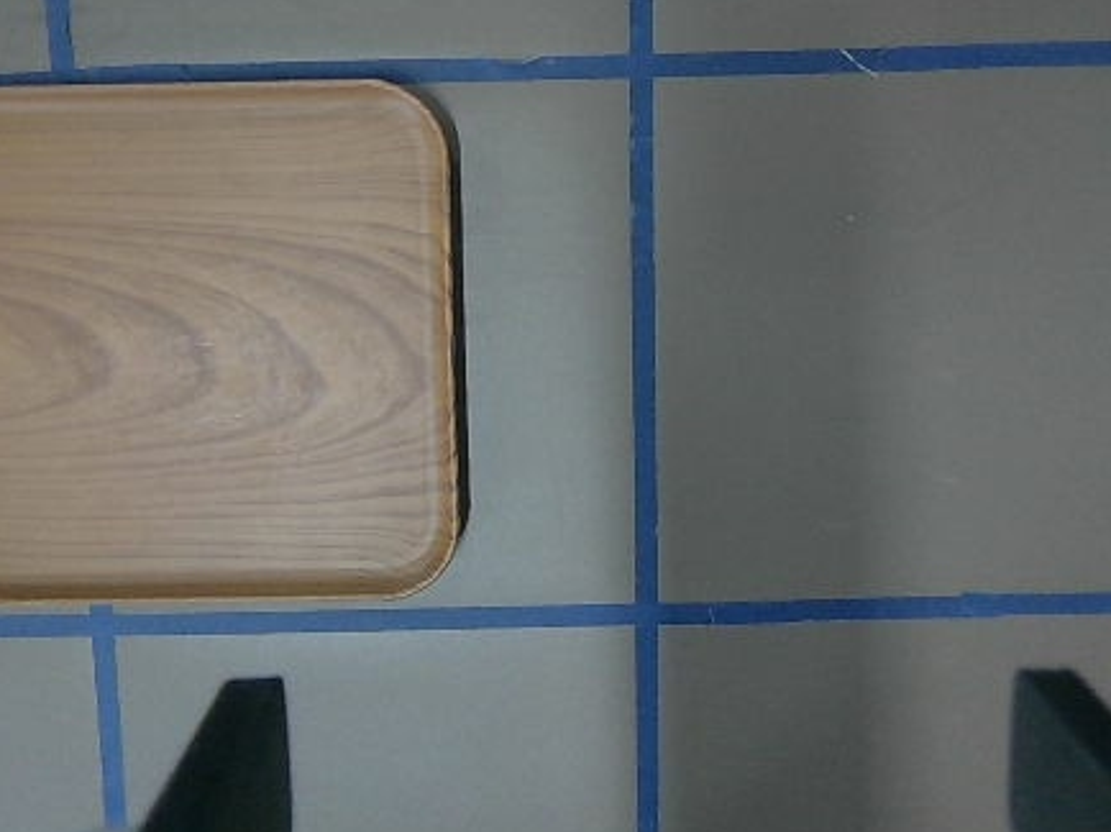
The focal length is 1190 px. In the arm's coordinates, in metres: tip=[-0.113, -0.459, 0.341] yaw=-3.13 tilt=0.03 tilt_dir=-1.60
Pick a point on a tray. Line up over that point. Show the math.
Tray: pixel (72, 339)
Spot straight below the gripper: (584, 347)
Gap right in the image ≈ -0.221 m
Gap up in the image ≈ 0.010 m
Image right, in the arm's axes = (cos(yaw), sin(yaw)) = (cos(-3.13), sin(-3.13)) = (-1.000, -0.012)
Image up, in the arm's axes = (-sin(yaw), cos(yaw)) = (0.012, -1.000)
Move = gap right × image right + gap up × image up = -0.221 × (-1.000, -0.012) + 0.010 × (0.012, -1.000) = (0.221, -0.007) m
New position = tip + move = (-0.113, -0.459) + (0.221, -0.007) = (0.108, -0.466) m
Distance to move = √(0.221² + (-0.007)²) = 0.221 m
Lined up before moving (within 0.02 m)? 0.221 ≥ 0.02, so no
